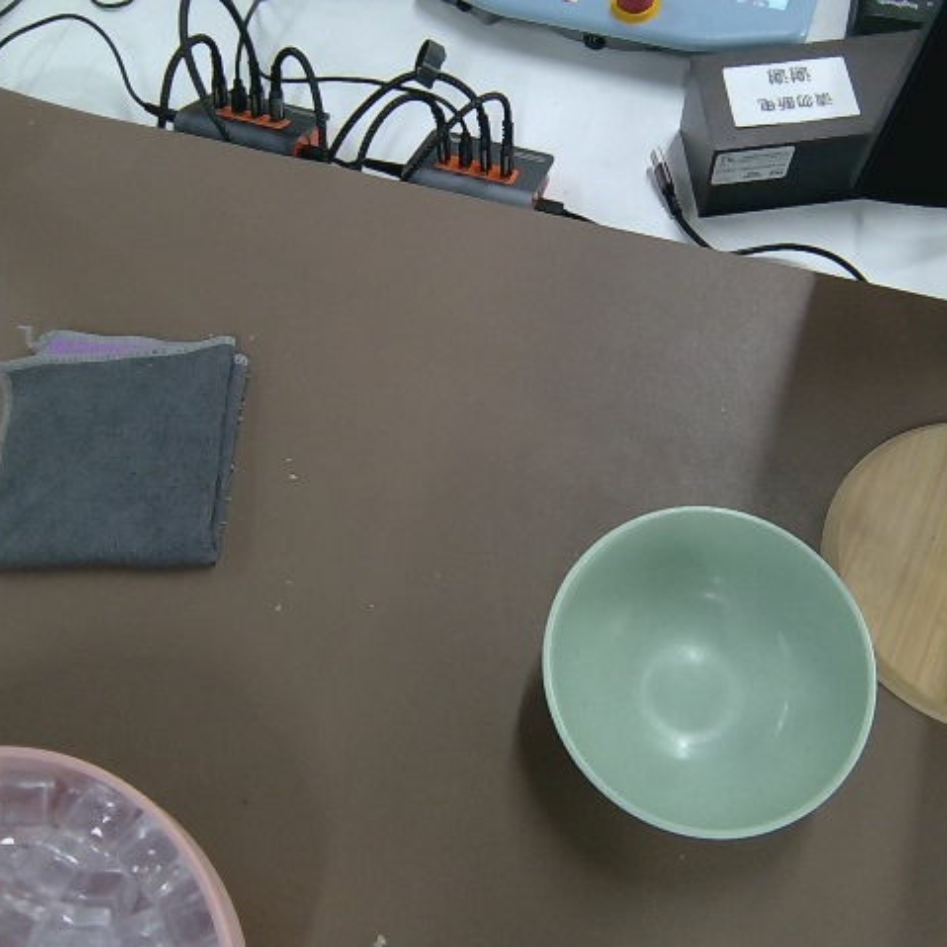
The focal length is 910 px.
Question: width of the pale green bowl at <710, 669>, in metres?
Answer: I'd estimate 0.13 metres.

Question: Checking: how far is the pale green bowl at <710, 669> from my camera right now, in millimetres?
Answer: 415 millimetres.

